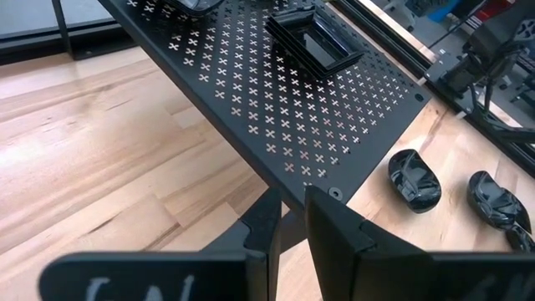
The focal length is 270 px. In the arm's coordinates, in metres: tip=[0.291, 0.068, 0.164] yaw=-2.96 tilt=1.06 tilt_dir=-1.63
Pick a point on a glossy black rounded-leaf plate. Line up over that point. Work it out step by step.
Glossy black rounded-leaf plate: pixel (413, 178)
Going straight down, the gripper lands at: (205, 286)
Offset right in the image ≈ 0.264 m
Offset up in the image ≈ 0.153 m
Image right, in the arm's axes = (cos(yaw), sin(yaw)) = (cos(-2.96), sin(-2.96)) = (-0.984, -0.181)
Image up, in the arm's axes = (-sin(yaw), cos(yaw)) = (0.181, -0.984)
Move = offset right × image right + offset up × image up = 0.264 × (-0.984, -0.181) + 0.153 × (0.181, -0.984) = (-0.232, -0.198) m
Target = tip + move = (0.291, 0.068) + (-0.232, -0.198) = (0.059, -0.130) m
Distance to move = √((-0.232)² + (-0.198)²) = 0.305 m
Lined up before the move (within 0.02 m)? 0.305 ≥ 0.02, so no
